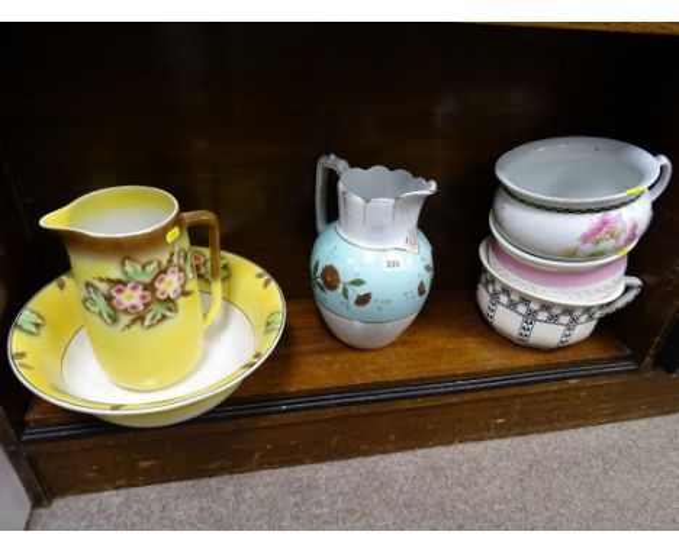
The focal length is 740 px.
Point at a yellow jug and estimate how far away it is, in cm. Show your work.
Position in the image: (138, 282)
Endpoints: (112, 187), (167, 385)
Apparent span = √((167 − 112)² + (385 − 187)²) = 205 px
Actual span ≈ 27.7 cm
Depth = focal length × actual span ÷ apparent span = 740 × 27.7 ÷ 205 = 100.0 cm
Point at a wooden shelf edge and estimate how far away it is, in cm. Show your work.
Position in the image: (340, 399)
Endpoints: (22, 438), (636, 364)
Apparent span = √((636 − 22)² + (438 − 364)²) = 618 px
Actual span ≈ 97.3 cm
Depth = focal length × actual span ÷ apparent span = 740 × 97.3 ÷ 618 = 116.5 cm
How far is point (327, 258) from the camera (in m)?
1.128
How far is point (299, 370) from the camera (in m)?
1.192
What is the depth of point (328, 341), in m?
1.250
